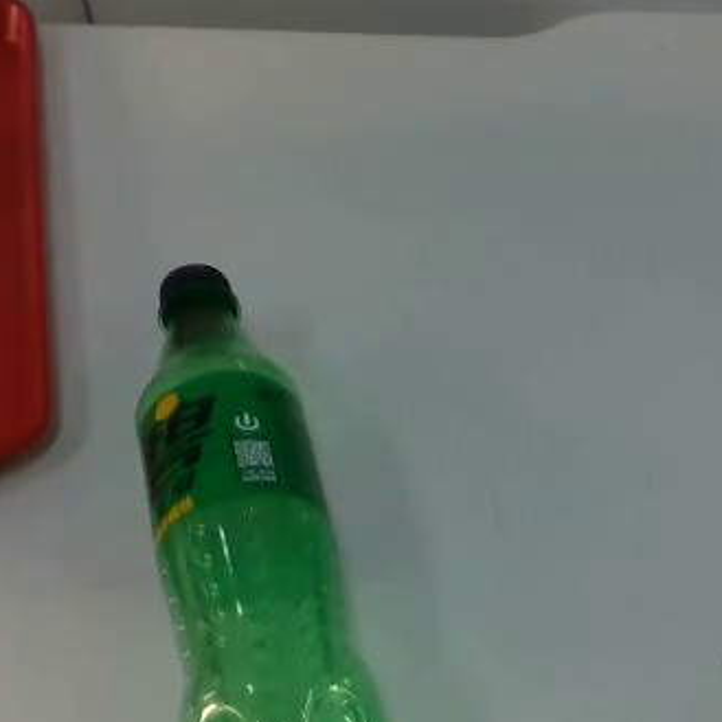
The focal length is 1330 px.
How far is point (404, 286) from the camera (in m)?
0.59
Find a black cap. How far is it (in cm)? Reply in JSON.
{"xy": [194, 286], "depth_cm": 53.2}
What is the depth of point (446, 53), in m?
0.71
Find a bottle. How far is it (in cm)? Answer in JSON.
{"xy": [281, 714], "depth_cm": 39.9}
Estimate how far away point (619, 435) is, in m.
0.53
